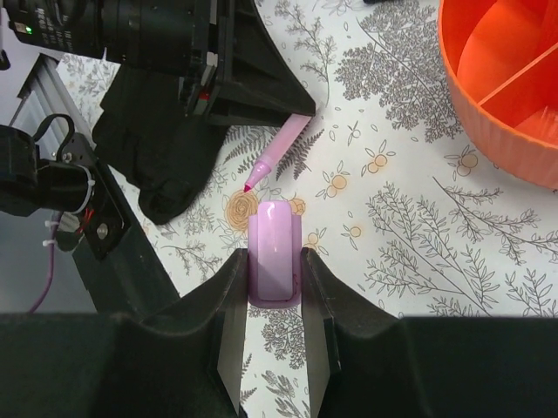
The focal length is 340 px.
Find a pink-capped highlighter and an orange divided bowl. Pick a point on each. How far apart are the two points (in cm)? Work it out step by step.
Pink-capped highlighter: at (274, 230), depth ≈ 14.0 cm
Orange divided bowl: at (499, 43), depth ≈ 21.0 cm
Difference in the image plane ≈ 17.8 cm
Depth difference = 21.0 - 14.0 = 7.0 cm
Distance = √(difference in the image plane² + depth difference²) = √(17.8² + 7.0²) = 19.1 cm
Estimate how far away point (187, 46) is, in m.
0.231
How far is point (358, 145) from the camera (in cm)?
27.6
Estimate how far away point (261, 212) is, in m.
0.142
